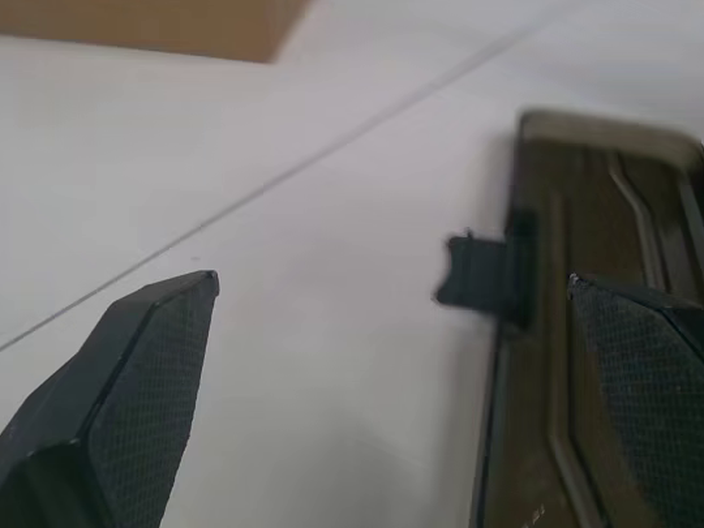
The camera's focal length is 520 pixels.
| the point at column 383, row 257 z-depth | 0.196 m |
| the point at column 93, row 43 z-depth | 0.321 m |
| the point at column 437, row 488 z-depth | 0.137 m |
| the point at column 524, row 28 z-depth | 0.355 m |
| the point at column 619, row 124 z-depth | 0.246 m |
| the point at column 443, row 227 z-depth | 0.208 m |
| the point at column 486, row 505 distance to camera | 0.129 m |
